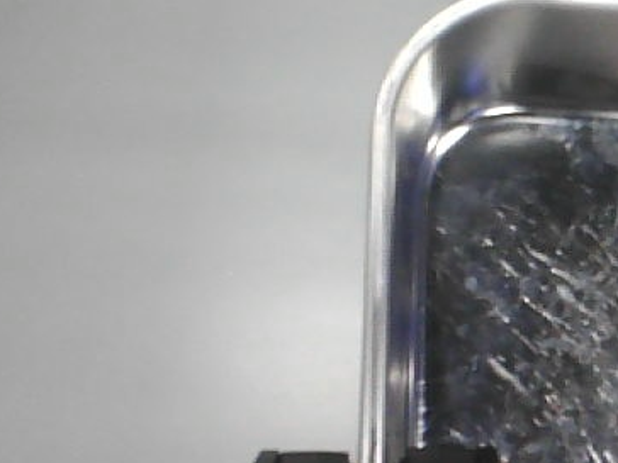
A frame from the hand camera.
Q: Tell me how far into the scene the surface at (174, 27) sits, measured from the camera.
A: ~1.71 m
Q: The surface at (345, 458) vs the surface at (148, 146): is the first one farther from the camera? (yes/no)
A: no
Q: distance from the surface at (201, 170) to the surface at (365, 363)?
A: ~1.33 m
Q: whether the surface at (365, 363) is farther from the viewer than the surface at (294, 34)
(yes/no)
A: no
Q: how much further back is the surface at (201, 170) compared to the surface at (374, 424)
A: ~1.33 m
